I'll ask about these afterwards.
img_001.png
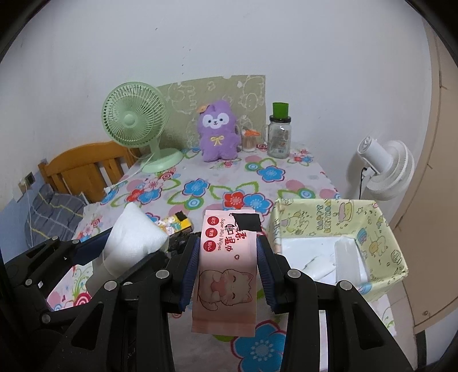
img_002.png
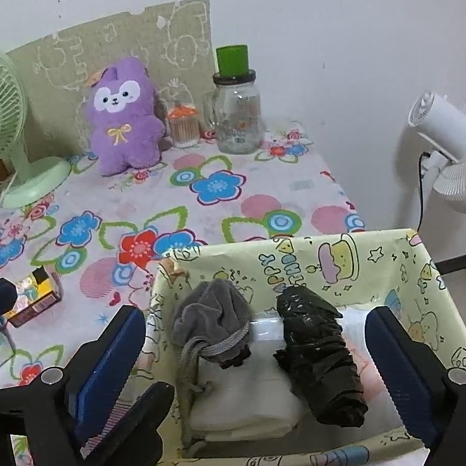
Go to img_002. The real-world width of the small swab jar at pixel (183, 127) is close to 2.3 in.
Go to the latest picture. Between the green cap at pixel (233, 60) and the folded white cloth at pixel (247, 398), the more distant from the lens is the green cap.
